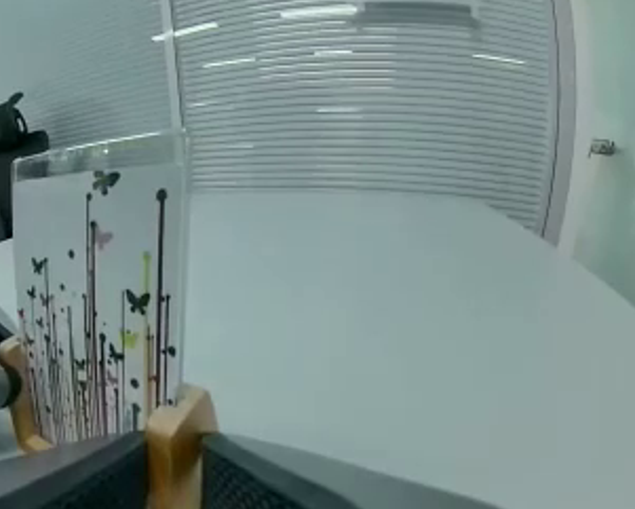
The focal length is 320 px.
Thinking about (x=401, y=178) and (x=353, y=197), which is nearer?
(x=353, y=197)

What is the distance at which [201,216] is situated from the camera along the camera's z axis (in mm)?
621

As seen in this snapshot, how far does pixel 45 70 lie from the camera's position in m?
0.815

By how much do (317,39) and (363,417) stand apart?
93.1cm

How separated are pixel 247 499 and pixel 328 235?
446 millimetres

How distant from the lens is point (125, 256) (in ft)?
0.297

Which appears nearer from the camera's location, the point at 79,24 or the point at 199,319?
the point at 199,319

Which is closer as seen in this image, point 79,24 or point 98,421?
point 98,421

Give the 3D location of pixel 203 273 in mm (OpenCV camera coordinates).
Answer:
(-126, 21, 345)

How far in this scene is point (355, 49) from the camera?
83.0 centimetres

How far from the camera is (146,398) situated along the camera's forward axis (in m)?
0.091

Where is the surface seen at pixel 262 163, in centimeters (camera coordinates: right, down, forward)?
(-15.0, -26.9, 93.0)

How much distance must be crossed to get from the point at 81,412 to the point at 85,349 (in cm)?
2.9

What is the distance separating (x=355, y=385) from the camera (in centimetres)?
19.9

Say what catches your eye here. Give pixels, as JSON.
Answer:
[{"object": "glass wall", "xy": [249, 68]}]

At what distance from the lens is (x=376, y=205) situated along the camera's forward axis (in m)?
0.731

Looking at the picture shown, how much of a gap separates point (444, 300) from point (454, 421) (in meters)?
0.156

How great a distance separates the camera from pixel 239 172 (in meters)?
0.939
